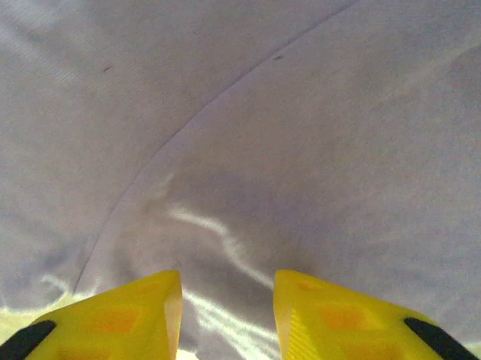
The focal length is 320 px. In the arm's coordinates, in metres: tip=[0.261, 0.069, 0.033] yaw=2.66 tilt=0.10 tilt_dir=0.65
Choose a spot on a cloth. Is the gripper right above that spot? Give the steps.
Cloth: at (250, 94)
Where the gripper would land: (229, 231)
Gap right in the picture ≈ 0.005 m
Gap up in the picture ≈ 0.051 m
Picture right, in the arm's axes = (cos(yaw), sin(yaw)) = (cos(2.66), sin(2.66)) = (-0.886, 0.463)
Picture up, in the arm's axes = (-sin(yaw), cos(yaw)) = (-0.463, -0.886)
Move = gap right × picture right + gap up × picture up = 0.005 × (-0.886, 0.463) + 0.051 × (-0.463, -0.886) = (-0.028, -0.043) m
New position = tip + move = (0.261, 0.069) + (-0.028, -0.043) = (0.233, 0.026) m
Distance to move = √((-0.028)² + (-0.043)²) = 0.051 m
Lined up (within 0.02 m)? 0.051 ≥ 0.02, so no
